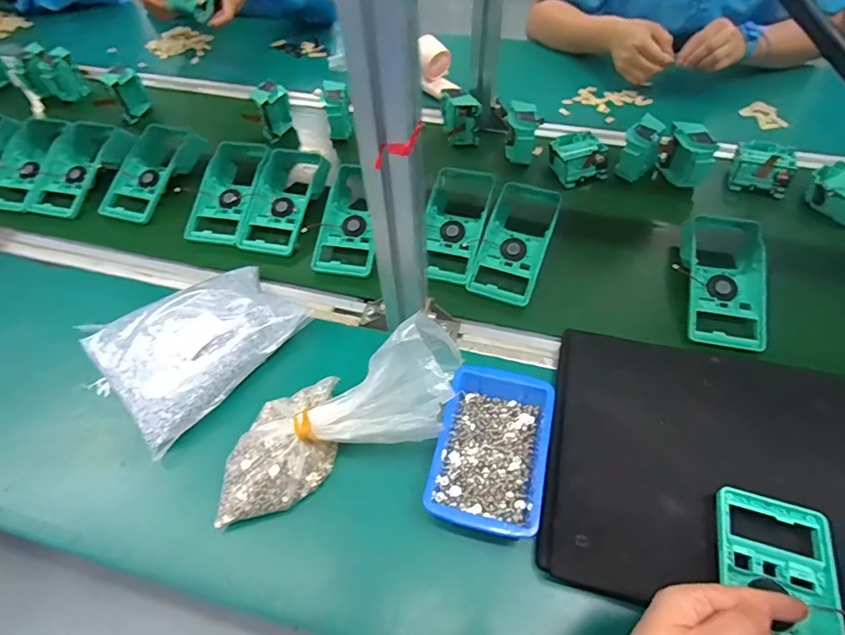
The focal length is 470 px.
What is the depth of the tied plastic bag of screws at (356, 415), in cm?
44.0
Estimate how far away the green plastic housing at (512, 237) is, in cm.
62.5
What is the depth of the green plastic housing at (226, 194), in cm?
68.9
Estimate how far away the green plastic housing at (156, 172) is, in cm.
72.7
